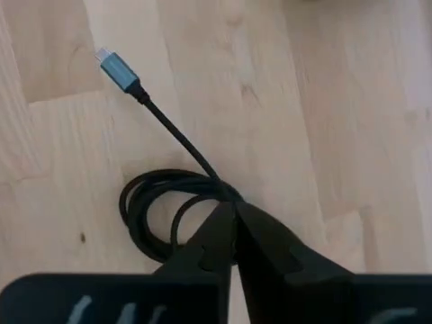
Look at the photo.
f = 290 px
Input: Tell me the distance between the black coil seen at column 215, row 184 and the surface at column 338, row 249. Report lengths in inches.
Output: Estimated: 4.7 in.
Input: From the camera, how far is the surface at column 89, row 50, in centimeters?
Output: Roughly 18.3 cm.
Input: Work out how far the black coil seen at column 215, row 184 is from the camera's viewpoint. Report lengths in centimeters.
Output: Roughly 20.1 cm.
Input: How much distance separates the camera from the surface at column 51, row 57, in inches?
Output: Estimated at 7.0 in.
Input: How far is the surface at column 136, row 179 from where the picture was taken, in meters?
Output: I'd say 0.190 m.
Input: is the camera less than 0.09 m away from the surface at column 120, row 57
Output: No
